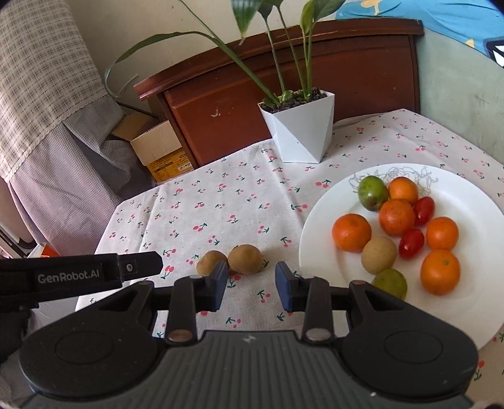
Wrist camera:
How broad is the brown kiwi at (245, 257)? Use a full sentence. The physical width of the brown kiwi at (245, 257) comes out to 29 millimeters.
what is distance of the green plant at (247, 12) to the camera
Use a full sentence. In camera coordinates, the green plant at (247, 12) has a depth of 102 millimeters.
